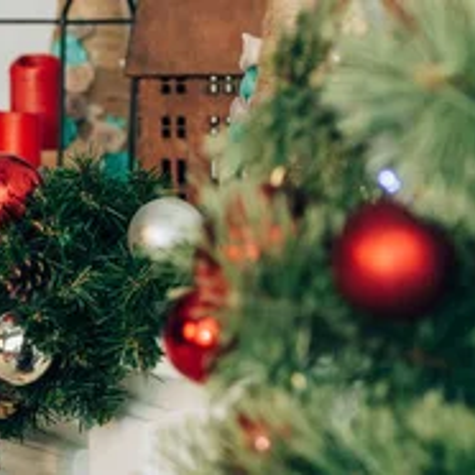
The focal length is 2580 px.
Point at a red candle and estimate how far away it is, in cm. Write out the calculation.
Location: (39, 93)
Edge pixels: (29, 54), (54, 149)
Span in the image = √((54 − 29)² + (149 − 54)²) = 98 px
True span ≈ 9.9 cm
Depth = focal length × true span ÷ span in the image = 2580 × 9.9 ÷ 98 = 260.6 cm
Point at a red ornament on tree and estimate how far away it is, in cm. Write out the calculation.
Location: (195, 325)
Edge pixels: (187, 376), (210, 261)
Span in the image = √((210 − 187)² + (376 − 261)²) = 117 px
True span ≈ 6.4 cm
Depth = focal length × true span ÷ span in the image = 2580 × 6.4 ÷ 117 = 141.1 cm
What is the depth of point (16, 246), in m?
1.954
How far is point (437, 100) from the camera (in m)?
1.124
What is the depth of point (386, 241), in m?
1.146
